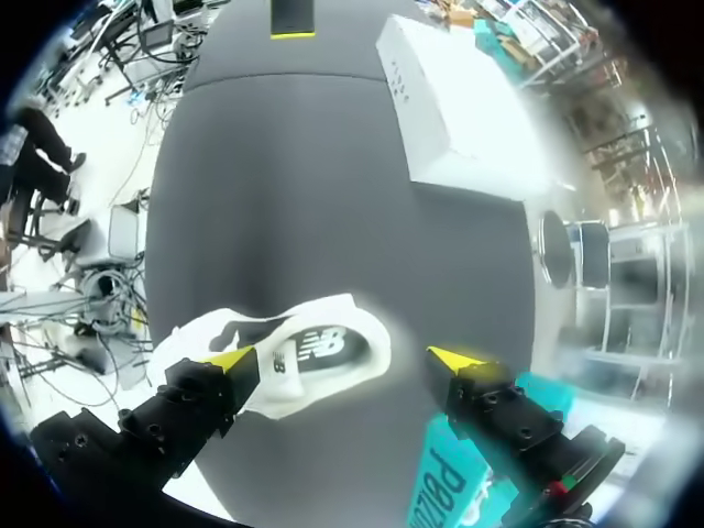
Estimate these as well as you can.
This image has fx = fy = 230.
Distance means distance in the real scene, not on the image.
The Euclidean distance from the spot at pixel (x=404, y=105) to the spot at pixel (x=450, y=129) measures 122 millimeters.
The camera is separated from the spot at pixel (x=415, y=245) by 320 millimeters.
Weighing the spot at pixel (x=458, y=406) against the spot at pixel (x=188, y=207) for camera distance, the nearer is the spot at pixel (x=458, y=406).
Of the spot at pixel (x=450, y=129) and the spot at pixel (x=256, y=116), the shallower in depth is the spot at pixel (x=450, y=129).
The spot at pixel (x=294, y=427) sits 262 millimeters from the camera.
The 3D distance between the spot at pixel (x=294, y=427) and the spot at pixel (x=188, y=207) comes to 333 millimeters.
